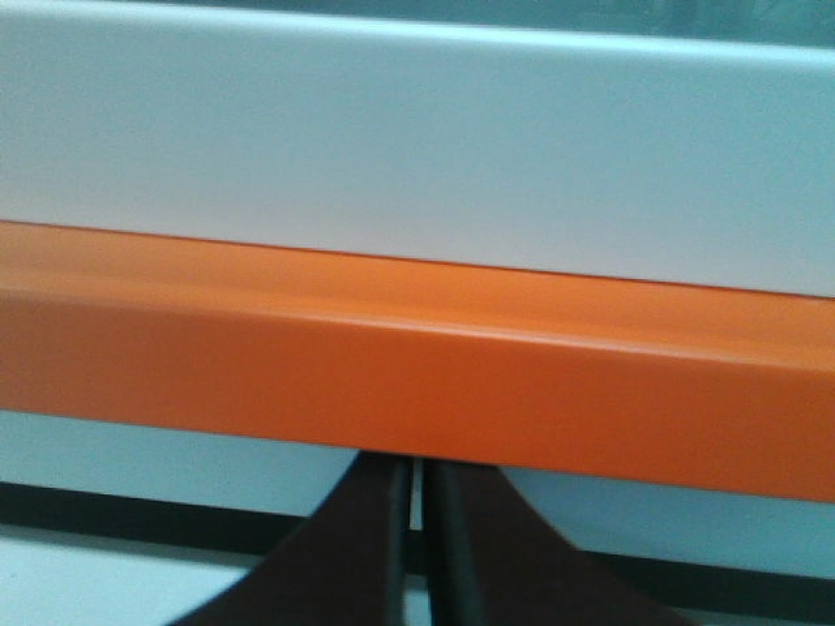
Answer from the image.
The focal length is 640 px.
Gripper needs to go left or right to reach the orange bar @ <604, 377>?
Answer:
right
